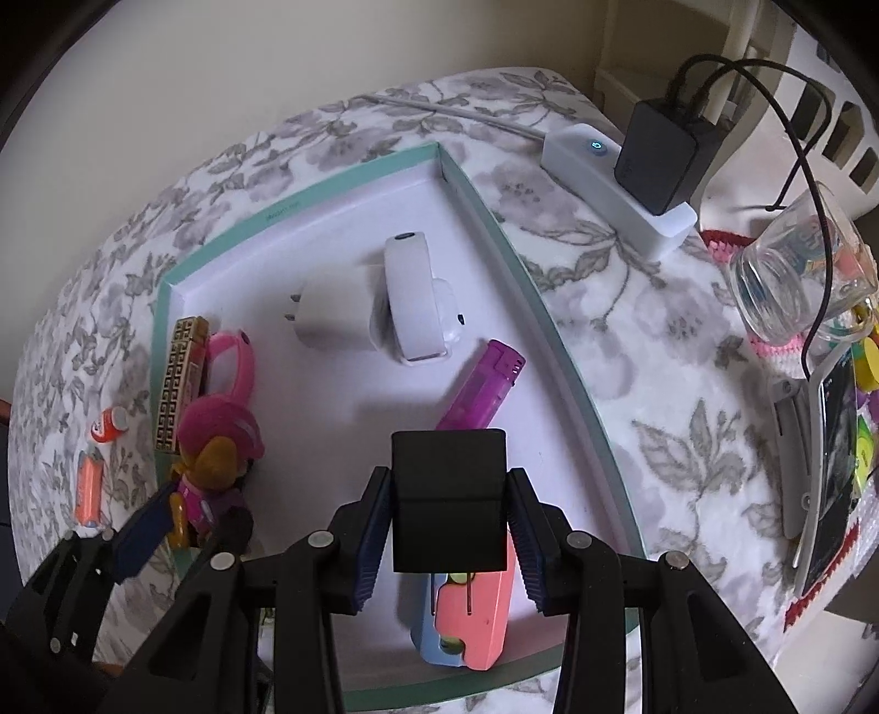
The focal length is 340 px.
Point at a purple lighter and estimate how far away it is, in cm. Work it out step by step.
Pixel: (495, 373)
Endpoints: (464, 382), (500, 404)
Size in pixels = sqrt((500 - 464)^2 + (404 - 382)^2) = 42 px
Actual size: about 1.9 cm
Distance = focal length * actual size / size in pixels = 340 * 1.9 / 42 = 15.4 cm
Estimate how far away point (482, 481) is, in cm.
10.9
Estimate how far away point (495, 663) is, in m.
0.118
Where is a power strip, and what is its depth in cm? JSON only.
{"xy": [581, 157], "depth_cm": 17.1}
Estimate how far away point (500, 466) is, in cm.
11.3
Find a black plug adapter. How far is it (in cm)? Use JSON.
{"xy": [666, 155], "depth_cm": 11.4}
